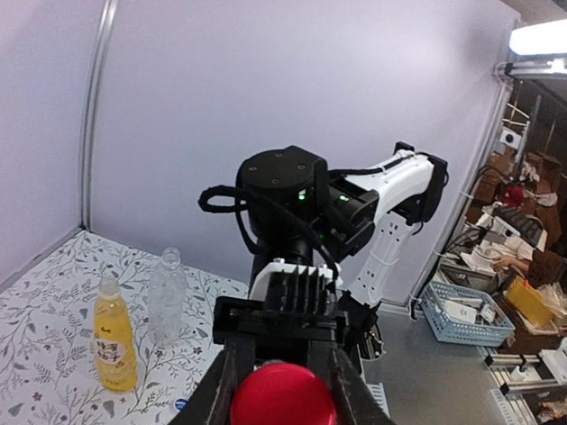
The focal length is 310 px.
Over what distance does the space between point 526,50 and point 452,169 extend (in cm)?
35.9

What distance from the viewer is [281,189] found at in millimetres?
219

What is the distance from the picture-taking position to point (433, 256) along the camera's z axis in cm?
79.7

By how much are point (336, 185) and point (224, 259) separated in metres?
0.562

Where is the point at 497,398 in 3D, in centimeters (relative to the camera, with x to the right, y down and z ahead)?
(53.8, 47.0, 54.7)

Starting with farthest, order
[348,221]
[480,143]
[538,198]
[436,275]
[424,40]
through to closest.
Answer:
1. [538,198]
2. [436,275]
3. [480,143]
4. [424,40]
5. [348,221]

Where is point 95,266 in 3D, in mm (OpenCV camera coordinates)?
(-458, 135, 646)

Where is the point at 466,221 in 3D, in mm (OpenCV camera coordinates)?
(502, 25, 743)

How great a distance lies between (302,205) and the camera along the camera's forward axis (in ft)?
0.767

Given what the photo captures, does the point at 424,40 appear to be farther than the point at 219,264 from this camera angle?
No

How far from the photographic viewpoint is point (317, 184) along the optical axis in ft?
0.820

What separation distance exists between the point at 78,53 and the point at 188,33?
0.282 metres

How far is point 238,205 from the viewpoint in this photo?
0.818 ft

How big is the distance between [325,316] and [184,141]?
26.51 inches

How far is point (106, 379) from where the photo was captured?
1.217 ft

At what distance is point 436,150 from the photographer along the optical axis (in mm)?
694

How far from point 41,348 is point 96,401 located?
5.95 inches

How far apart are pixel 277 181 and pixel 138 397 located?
1.426 feet

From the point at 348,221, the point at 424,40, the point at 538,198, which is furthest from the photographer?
the point at 538,198

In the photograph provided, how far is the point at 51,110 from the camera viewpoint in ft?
1.788

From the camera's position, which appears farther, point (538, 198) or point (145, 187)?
point (538, 198)

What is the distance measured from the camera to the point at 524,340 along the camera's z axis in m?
1.088

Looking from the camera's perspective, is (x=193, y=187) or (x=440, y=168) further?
(x=193, y=187)
